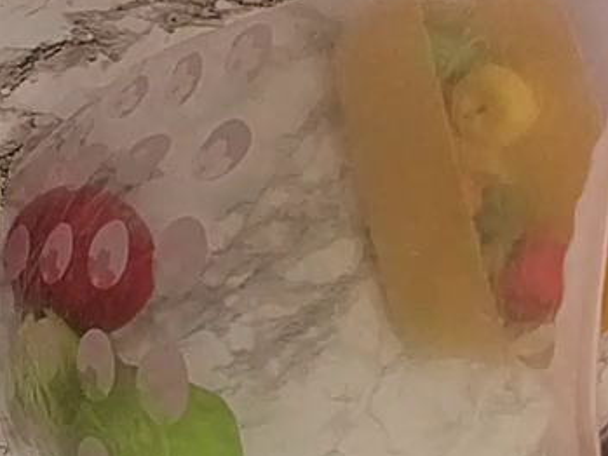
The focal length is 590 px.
[request] Camera-to-point (42, 164) range?
[reply] 12.2 inches
[request] Which is farther out, point (30, 136) or point (23, 418)?
[reply] Point (30, 136)
[request] How far is point (14, 56) from where the picture was taken?
[reply] 12.8 inches
[request] i need the depth for point (2, 96)
[reply] 12.5 inches
[request] Find the distance between point (4, 355) and the camera.
[reply] 11.5 inches
